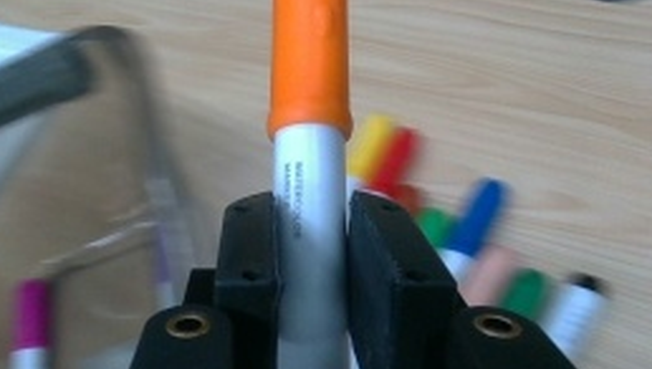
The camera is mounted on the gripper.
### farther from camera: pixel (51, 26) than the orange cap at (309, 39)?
Yes

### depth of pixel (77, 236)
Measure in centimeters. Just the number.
34.0

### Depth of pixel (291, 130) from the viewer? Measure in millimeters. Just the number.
111

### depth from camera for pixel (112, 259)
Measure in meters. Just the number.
0.325

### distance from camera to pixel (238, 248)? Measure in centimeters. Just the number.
8.5

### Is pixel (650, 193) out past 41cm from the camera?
No

